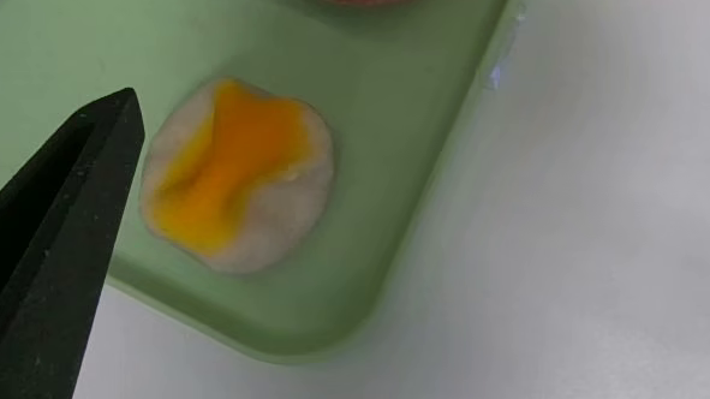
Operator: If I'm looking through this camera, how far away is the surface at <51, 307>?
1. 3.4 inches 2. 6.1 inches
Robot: 1
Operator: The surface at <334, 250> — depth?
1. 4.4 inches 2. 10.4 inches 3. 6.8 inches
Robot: 2
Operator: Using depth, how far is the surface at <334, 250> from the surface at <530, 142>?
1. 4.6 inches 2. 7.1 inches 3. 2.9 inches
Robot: 3
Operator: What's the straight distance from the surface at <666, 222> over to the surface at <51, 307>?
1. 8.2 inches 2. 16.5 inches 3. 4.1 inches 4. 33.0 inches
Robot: 1
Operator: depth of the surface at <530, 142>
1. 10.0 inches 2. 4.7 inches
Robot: 1
